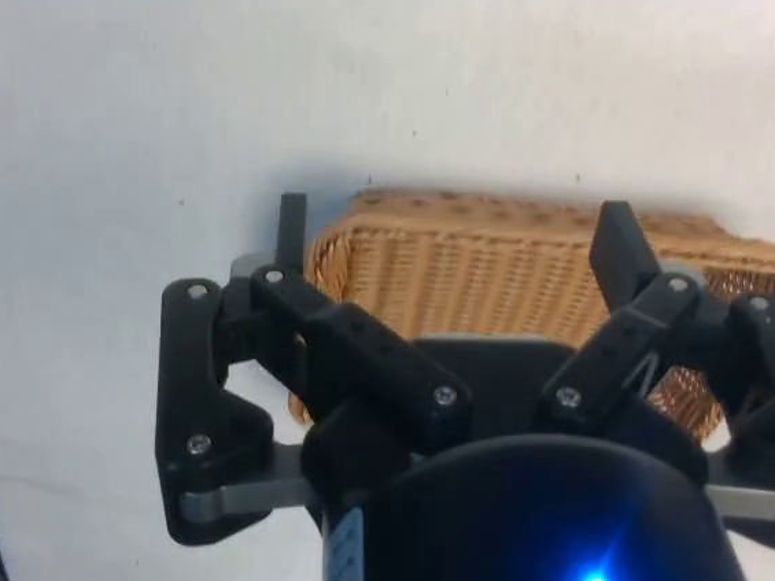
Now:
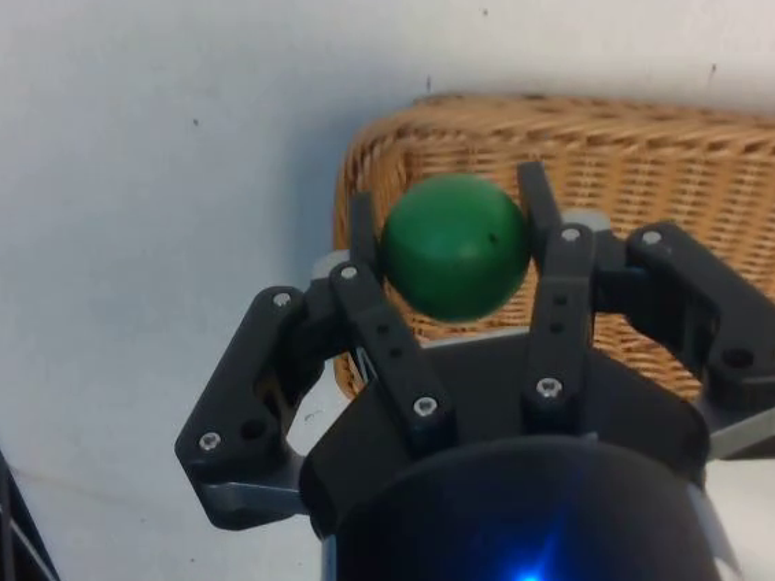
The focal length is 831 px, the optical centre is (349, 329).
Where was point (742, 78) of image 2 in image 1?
[597, 186]
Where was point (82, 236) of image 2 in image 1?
[73, 288]
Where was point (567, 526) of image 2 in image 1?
on the gripper
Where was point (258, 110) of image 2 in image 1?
[234, 195]
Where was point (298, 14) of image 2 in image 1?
[272, 128]
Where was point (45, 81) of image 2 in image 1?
[59, 168]
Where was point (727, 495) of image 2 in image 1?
hidden
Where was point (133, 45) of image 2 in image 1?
[137, 145]
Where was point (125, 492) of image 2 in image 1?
[82, 502]
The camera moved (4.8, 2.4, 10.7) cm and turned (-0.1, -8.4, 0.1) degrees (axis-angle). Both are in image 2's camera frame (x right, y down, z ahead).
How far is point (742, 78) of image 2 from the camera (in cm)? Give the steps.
Match in image 1: (597, 186)
Lens distortion: small
Corrected for the turn = (597, 186) rotated by (0.1, 8.4, -0.1) degrees = (737, 176)
Parallax in y = 176 - 78 = 98 px
Pixels from centre = 176 - 329 = -153 px
Depth = (focal length * move down - pixels from centre * move ahead) / parallax = (831 * 2.4 - (-153) * 10.7) / 98 = (1994.4 - (-1637.1)) / 98 = 3631.5 / 98 = 37.1 cm
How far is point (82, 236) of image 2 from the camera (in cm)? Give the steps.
Match in image 1: (73, 288)
Lens distortion: small
Corrected for the turn = (73, 288) rotated by (0.1, 8.4, -0.1) degrees = (203, 288)
Parallax in x = 203 - 82 = 121 px
Pixels from centre = 203 - 349 = -146 px
Depth = (focal length * move right - pixels from centre * move ahead) / parallax = (831 * 4.8 - (-146) * 10.7) / 121 = (3988.8 - (-1562.2)) / 121 = 5551 / 121 = 45.9 cm
